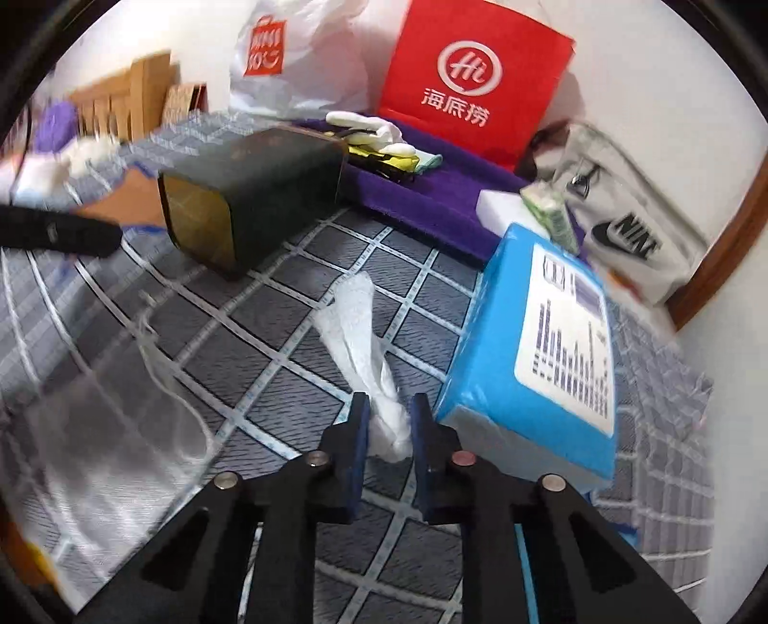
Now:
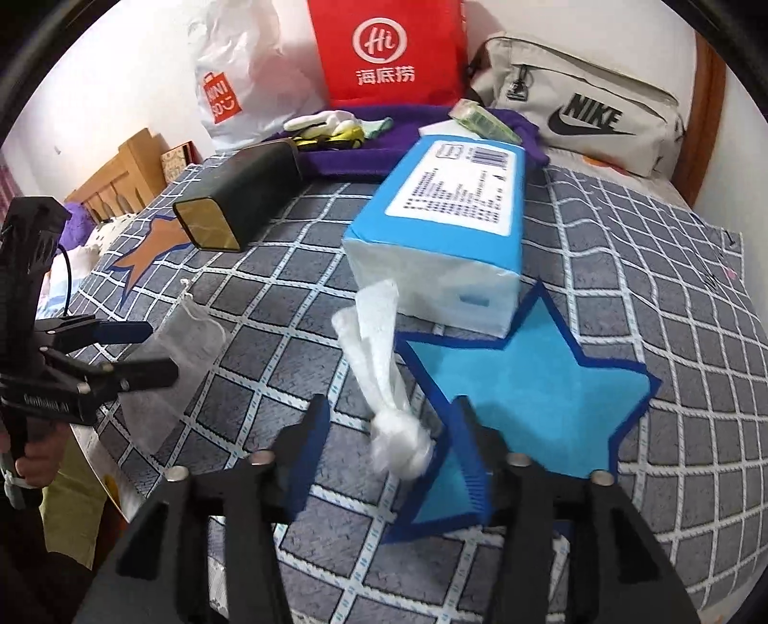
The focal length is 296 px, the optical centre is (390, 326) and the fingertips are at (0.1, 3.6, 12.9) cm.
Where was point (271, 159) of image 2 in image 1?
[312, 161]
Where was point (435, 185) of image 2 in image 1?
[554, 335]
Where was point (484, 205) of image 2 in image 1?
[597, 386]
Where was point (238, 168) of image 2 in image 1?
[267, 157]
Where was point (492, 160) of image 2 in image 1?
[591, 303]
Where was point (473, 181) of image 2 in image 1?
[584, 339]
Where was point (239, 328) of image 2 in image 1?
[231, 431]
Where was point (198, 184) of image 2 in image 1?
[209, 158]
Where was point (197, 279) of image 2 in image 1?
[165, 302]
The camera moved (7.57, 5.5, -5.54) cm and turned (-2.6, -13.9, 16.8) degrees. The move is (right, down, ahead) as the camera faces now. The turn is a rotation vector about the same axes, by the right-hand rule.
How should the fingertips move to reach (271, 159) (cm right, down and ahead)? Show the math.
In image 1: (312, 161)
Lens distortion: too large to triangulate
Depth by eye ≈ 23.4 cm
Right of the camera ≈ -11.3 cm
Down from the camera ≈ -16.1 cm
From the fingertips = (right, down, depth) - fingertips = (-11.3, -16.1, 23.4) - (0.1, 3.6, 12.9) = (-11.4, -19.7, 10.5) cm
Would closing now pinch that exact spot? no
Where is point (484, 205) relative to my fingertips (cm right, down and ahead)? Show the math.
In image 1: (597, 386)
Lens distortion: too large to triangulate
Depth by eye ≈ 14.1 cm
Right of the camera ≈ 4.9 cm
Down from the camera ≈ -6.4 cm
From the fingertips = (right, down, depth) - fingertips = (4.9, -6.4, 14.1) - (0.1, 3.6, 12.9) = (4.8, -10.0, 1.2) cm
Would closing now pinch that exact spot? no
